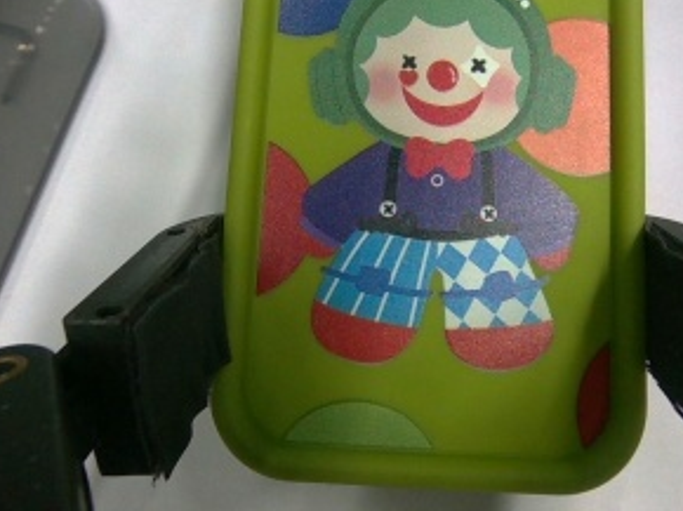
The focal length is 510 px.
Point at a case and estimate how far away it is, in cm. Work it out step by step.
Position in the image: (436, 196)
Edges: (227, 219), (641, 219)
Size in the image = 641 − 227 = 414 px
Real size ≈ 6.9 cm
Depth = focal length × real size ÷ size in the image = 510 × 6.9 ÷ 414 = 8.5 cm
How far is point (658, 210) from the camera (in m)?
0.13
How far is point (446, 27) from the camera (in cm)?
8.9
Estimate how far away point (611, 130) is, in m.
0.09
